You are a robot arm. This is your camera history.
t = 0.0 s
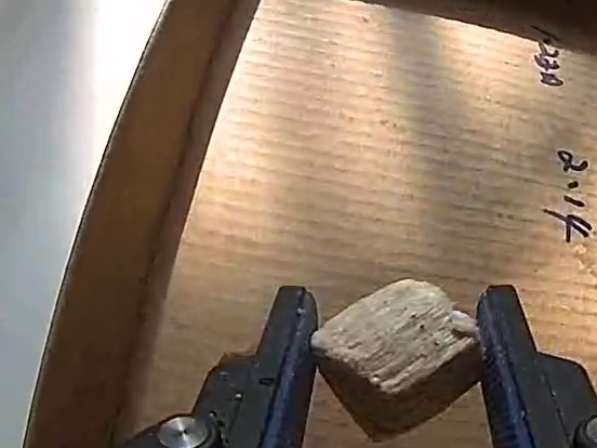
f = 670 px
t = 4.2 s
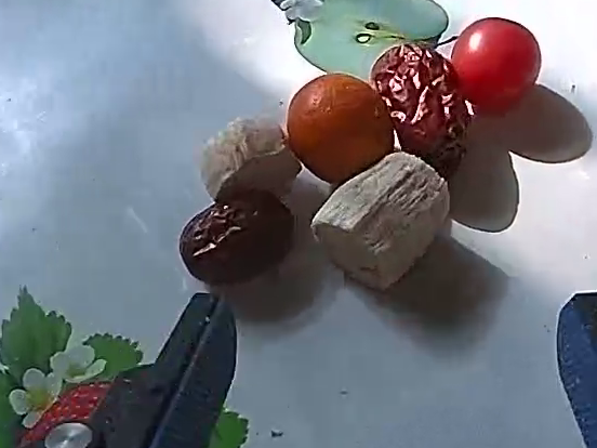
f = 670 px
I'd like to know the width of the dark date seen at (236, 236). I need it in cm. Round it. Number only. 3
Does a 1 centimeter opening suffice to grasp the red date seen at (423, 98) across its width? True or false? False
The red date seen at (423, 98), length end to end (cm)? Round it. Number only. 4
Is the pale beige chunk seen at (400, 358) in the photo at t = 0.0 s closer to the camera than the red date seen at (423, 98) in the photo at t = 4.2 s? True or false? True
